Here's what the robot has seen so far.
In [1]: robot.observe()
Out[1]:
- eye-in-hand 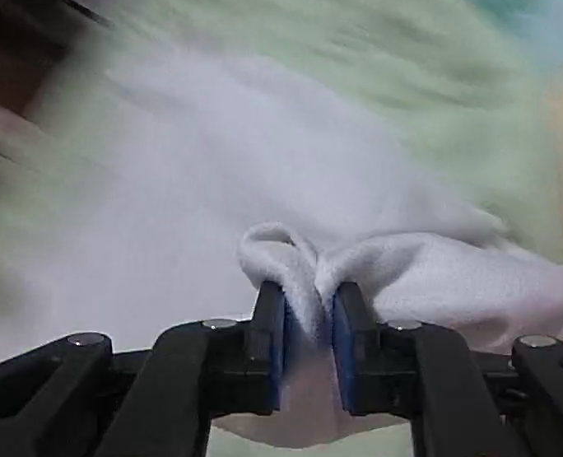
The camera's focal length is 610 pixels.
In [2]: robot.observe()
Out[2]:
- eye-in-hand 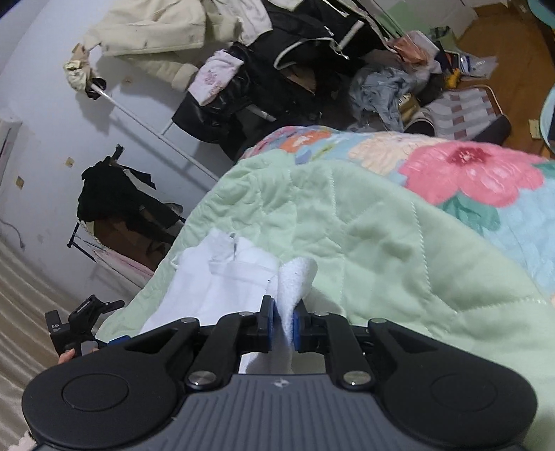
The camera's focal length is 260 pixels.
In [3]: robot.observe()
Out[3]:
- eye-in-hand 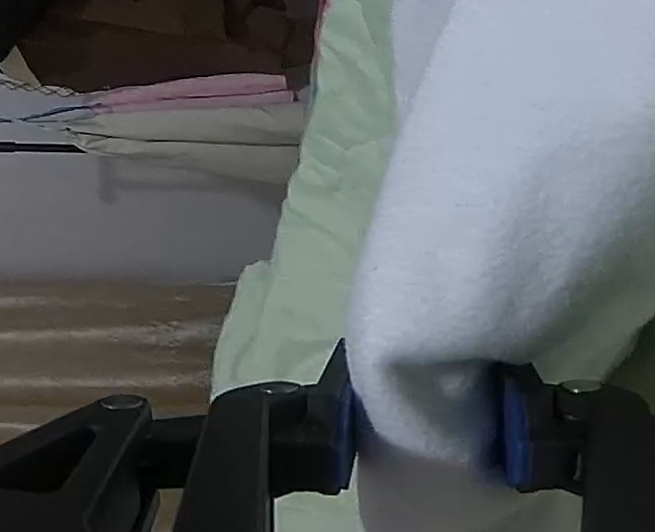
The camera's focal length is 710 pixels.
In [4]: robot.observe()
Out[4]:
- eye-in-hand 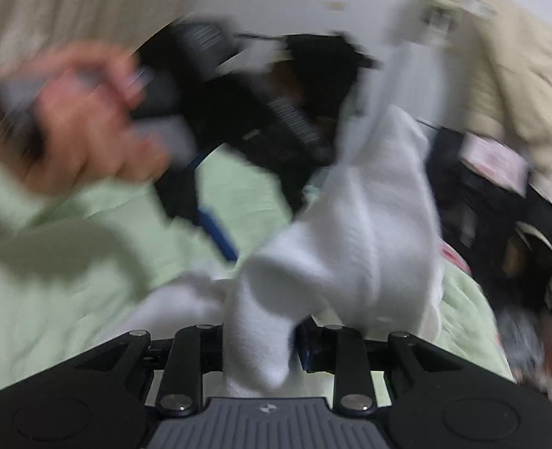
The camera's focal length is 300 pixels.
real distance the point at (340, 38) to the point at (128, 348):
1.250 m
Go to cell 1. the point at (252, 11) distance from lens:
0.620 m
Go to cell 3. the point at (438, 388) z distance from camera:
0.107 m
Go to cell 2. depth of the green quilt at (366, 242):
0.187 m
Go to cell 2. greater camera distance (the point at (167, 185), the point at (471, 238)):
the point at (167, 185)
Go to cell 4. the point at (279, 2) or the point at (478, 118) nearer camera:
the point at (478, 118)
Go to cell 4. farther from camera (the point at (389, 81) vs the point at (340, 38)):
the point at (389, 81)
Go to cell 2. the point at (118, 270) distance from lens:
1.162 m
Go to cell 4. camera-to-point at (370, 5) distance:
1.189 m
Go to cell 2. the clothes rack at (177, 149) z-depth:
1.312 m
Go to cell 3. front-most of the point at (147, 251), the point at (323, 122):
the point at (323, 122)
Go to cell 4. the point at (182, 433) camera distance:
0.045 m
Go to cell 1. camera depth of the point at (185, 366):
0.084 m
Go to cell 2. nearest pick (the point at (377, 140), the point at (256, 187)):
the point at (377, 140)
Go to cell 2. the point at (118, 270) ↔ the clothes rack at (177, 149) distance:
0.719 m
